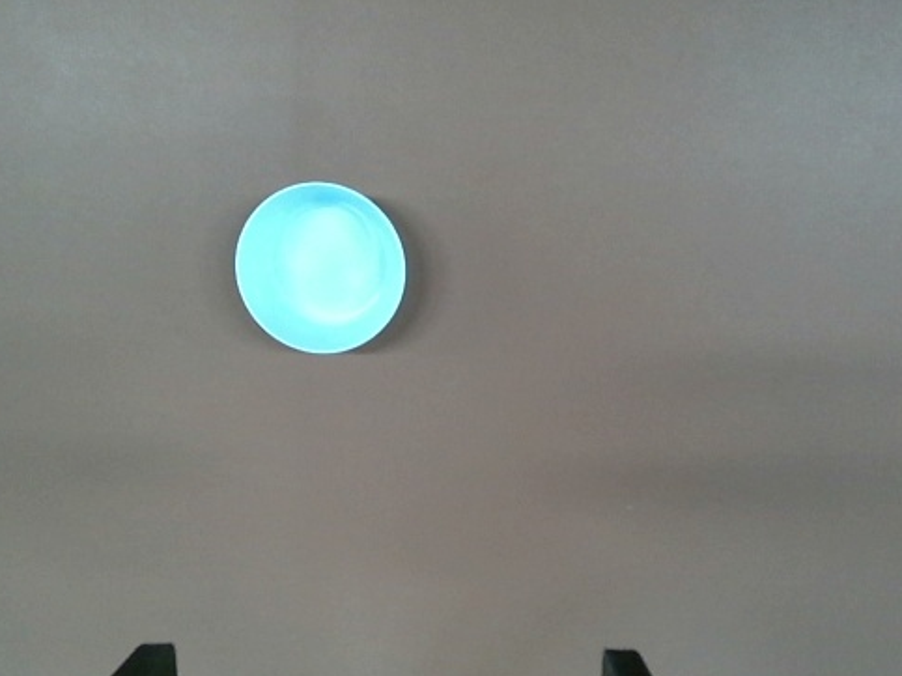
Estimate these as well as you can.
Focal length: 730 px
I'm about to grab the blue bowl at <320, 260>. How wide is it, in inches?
approx. 5 in
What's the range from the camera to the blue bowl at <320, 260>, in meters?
approx. 0.55 m
